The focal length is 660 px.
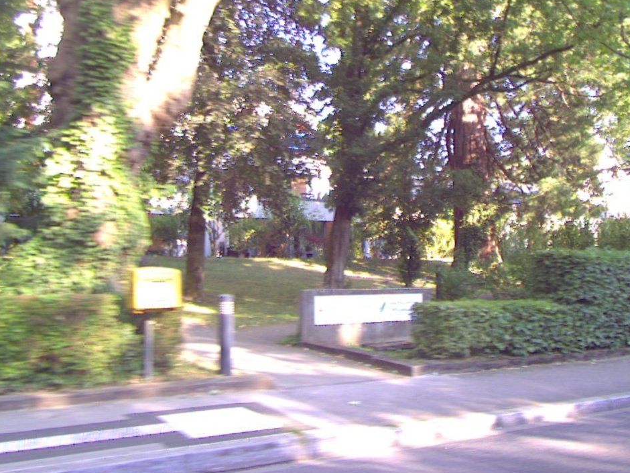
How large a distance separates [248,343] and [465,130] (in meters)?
20.1

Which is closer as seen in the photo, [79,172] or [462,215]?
[79,172]

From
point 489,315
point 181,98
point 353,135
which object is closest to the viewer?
point 181,98

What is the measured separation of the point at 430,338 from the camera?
32.3 feet

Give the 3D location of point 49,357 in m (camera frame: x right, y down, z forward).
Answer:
(-2.94, 1.28, 7.17)

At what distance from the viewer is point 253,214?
3711cm

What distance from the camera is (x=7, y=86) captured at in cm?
925

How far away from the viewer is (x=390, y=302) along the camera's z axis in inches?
508

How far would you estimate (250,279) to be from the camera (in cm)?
2334

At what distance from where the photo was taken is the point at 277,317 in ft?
50.3

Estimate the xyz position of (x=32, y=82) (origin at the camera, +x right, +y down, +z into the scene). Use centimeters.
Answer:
(-402, -211, 932)

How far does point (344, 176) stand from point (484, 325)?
29.4 feet

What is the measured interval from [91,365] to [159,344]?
82 centimetres

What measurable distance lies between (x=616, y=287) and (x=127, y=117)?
8.61 meters

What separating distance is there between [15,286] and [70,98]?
2497mm

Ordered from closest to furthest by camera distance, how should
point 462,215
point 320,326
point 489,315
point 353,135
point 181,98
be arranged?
point 181,98
point 489,315
point 320,326
point 353,135
point 462,215

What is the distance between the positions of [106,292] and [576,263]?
7.64 meters

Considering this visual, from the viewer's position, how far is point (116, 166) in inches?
332

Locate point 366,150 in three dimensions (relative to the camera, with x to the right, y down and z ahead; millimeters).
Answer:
(1329, -2146, 17415)

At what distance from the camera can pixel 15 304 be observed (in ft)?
22.6

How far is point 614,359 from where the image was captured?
35.5 ft

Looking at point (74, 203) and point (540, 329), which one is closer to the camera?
point (74, 203)
